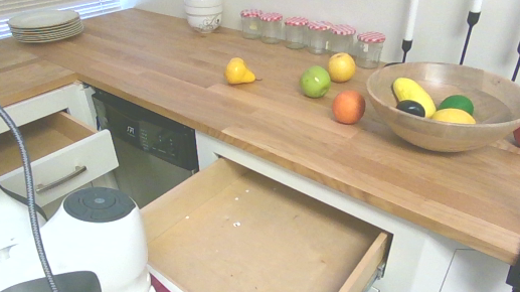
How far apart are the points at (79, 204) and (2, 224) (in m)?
0.095
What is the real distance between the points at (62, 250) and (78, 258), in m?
0.017
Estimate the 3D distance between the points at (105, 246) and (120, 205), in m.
0.042
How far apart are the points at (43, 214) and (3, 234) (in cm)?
7.8
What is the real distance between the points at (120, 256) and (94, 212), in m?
0.054
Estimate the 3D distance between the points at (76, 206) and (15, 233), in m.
0.076
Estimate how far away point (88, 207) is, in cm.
39.3
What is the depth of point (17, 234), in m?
0.404
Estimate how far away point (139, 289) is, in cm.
45.3
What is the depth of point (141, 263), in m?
0.438
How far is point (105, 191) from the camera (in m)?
0.427
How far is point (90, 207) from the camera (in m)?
0.394
